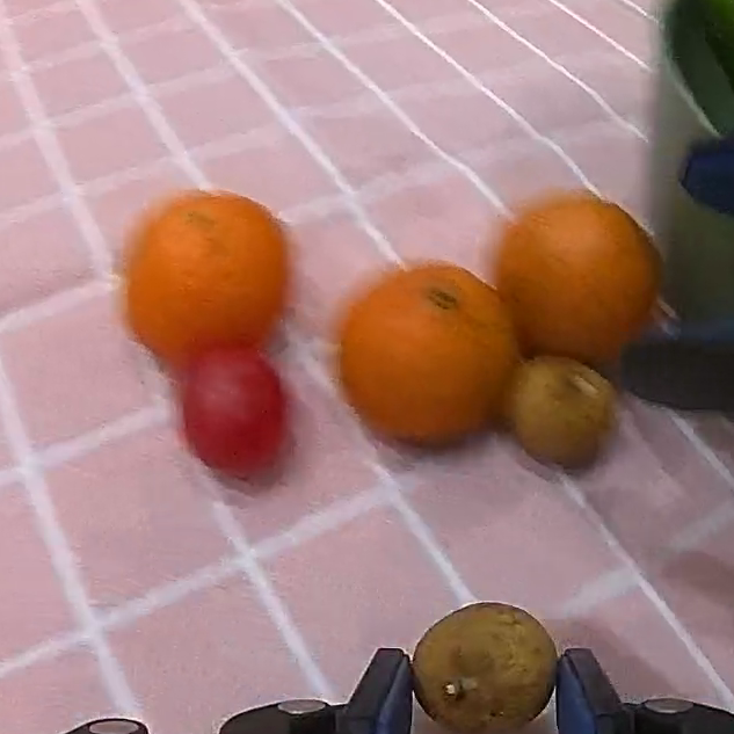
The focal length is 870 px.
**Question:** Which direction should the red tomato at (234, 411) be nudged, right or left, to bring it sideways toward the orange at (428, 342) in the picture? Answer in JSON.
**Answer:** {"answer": "right"}

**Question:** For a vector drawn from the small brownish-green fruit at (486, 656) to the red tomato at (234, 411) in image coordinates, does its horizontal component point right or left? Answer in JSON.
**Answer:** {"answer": "left"}

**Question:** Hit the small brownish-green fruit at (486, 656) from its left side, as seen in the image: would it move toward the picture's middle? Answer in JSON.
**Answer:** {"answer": "no"}

